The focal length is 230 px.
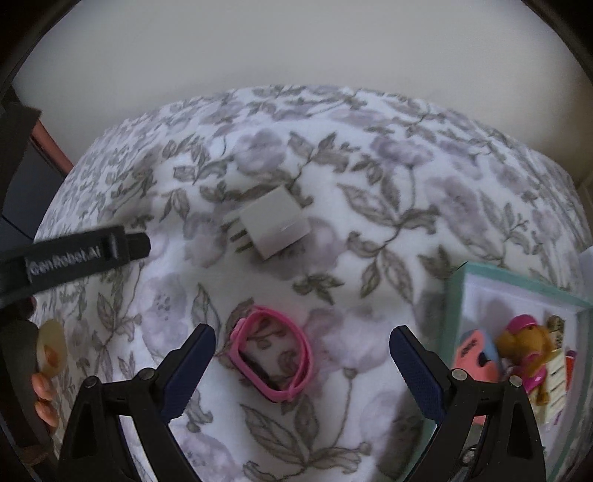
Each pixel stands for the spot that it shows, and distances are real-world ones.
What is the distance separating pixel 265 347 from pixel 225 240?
0.315 feet

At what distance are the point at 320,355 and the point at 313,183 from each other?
0.474 feet

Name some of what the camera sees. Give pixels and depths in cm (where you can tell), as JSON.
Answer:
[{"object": "shallow mint-green cardboard box", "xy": [453, 315], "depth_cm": 12.1}, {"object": "pink-capped brown toy pup", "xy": [526, 341]}, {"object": "pink oval plastic ring", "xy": [274, 356]}, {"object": "white square plug adapter", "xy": [276, 226], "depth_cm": 15.8}, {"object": "pink-and-blue plastic block", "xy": [476, 350], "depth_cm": 10.7}]

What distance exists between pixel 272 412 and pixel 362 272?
11.9cm

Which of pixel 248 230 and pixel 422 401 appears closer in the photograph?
pixel 422 401

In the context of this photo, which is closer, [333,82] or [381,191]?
[381,191]

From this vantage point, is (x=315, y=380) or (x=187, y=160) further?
(x=187, y=160)

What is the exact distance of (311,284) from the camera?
164 mm

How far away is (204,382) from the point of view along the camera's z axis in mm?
143

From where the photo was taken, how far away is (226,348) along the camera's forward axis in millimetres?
152

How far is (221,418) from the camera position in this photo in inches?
5.17

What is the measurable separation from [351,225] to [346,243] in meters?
0.016

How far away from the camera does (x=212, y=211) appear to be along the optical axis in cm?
20.3

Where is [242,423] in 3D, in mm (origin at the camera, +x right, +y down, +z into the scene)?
(-42, 115, 129)

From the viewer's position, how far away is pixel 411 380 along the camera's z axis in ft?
0.266

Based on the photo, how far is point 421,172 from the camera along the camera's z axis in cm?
19.1

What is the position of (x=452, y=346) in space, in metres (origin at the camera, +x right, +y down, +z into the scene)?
(0.092, 0.051, 0.109)

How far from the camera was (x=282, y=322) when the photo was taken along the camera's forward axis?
156mm
